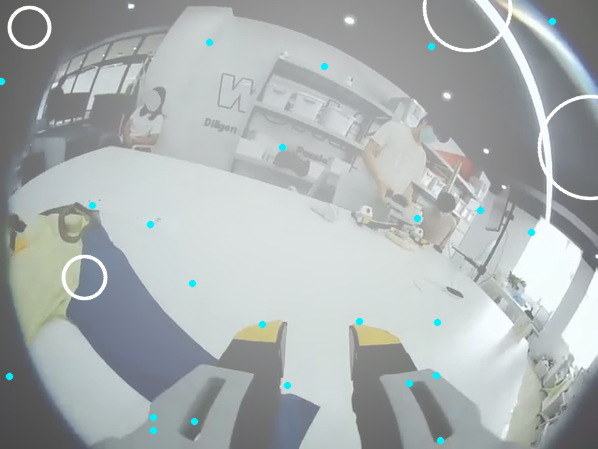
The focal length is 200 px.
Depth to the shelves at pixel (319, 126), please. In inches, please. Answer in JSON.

{"answer_in": 69.0}

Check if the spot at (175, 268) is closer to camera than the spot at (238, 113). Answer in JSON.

{"answer": true}

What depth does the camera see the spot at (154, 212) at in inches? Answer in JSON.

{"answer_in": 13.3}

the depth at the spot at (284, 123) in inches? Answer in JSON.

{"answer_in": 86.5}

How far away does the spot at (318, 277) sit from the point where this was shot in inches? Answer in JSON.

{"answer_in": 15.9}

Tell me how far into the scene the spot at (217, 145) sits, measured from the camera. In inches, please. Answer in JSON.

{"answer_in": 82.7}

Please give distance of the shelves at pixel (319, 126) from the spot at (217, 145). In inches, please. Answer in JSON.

{"answer_in": 51.4}

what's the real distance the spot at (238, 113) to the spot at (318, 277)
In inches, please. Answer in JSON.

{"answer_in": 94.9}

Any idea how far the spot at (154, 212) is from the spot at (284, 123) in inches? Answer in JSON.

{"answer_in": 90.5}

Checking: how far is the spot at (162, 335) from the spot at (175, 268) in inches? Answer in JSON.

{"answer_in": 4.9}

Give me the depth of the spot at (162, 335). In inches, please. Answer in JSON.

{"answer_in": 6.0}

